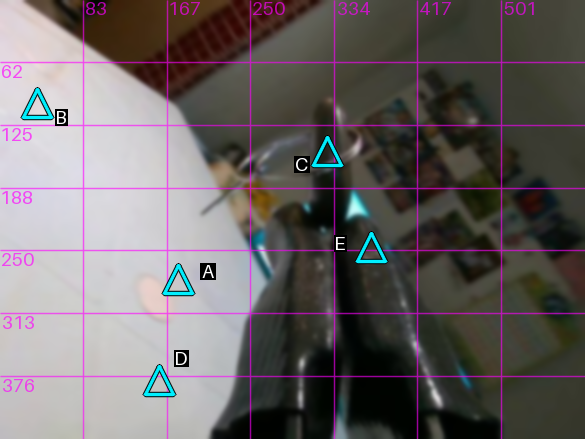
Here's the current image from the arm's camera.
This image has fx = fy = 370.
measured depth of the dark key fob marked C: 90 mm
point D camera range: 294 mm
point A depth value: 405 mm
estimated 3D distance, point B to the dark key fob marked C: 363 mm
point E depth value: 76 mm
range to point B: 342 mm
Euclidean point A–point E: 364 mm
